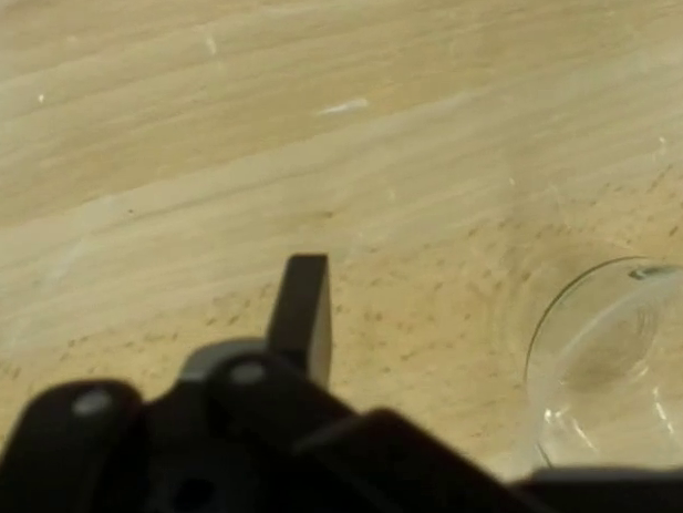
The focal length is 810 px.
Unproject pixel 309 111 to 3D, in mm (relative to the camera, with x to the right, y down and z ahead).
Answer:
(-10, -46, 261)

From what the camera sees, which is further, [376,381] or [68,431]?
[376,381]

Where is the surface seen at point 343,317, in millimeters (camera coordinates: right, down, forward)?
(1, 20, 273)

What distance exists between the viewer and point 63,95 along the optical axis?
0.26 m

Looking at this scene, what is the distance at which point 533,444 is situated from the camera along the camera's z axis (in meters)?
0.28

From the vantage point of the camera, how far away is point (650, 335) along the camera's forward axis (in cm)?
27.1

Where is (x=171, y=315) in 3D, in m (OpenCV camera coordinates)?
(-0.056, 0.019, 0.276)

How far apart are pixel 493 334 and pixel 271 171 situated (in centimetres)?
9.2

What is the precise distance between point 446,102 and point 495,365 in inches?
3.55

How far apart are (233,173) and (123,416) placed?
16.9 centimetres

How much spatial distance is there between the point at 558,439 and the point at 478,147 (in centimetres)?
10.7

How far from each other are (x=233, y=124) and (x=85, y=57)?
49 mm

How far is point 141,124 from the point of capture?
0.26 m

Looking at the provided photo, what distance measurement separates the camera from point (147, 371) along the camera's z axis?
0.919 ft

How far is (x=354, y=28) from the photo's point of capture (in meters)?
0.26

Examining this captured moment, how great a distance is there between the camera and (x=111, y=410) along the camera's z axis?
4.13 inches

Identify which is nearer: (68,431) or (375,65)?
(68,431)

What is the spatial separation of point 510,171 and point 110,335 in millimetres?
143

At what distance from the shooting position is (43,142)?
0.27 m

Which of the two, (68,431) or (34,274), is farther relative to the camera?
(34,274)

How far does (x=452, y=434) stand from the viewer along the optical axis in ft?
0.92
